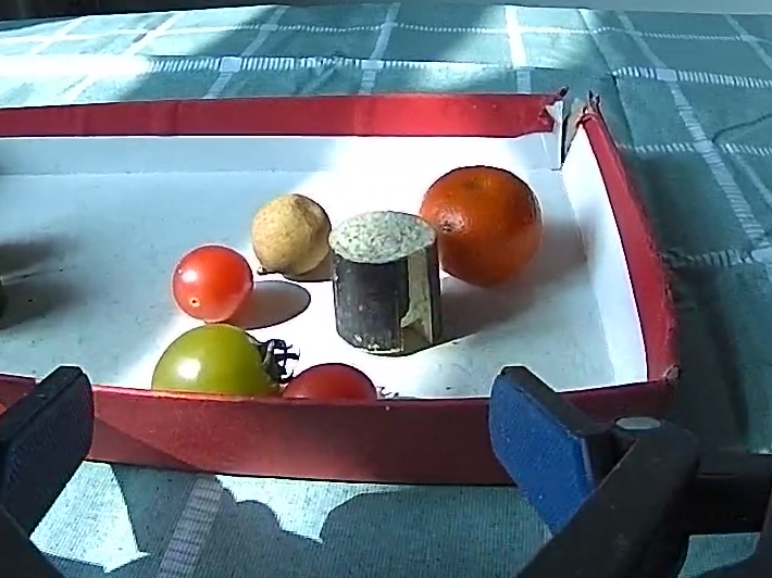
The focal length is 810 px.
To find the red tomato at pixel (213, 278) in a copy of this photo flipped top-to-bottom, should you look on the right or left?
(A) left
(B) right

A

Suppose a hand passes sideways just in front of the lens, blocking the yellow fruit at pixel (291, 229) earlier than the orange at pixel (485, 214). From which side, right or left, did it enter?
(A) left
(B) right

A

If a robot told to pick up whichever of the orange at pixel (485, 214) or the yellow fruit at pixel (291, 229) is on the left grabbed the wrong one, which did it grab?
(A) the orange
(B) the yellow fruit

A

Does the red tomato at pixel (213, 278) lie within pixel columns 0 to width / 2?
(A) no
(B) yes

B

